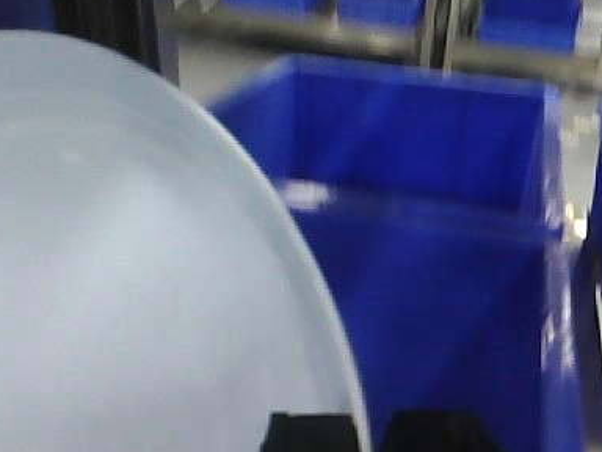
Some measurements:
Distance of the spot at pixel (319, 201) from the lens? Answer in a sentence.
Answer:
The estimated depth of the spot at pixel (319, 201) from the camera is 0.560 meters.
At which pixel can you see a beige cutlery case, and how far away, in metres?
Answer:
I can't answer that: there isn't a beige cutlery case in the photo.
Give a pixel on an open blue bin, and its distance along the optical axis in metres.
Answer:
(406, 162), 1.011 meters
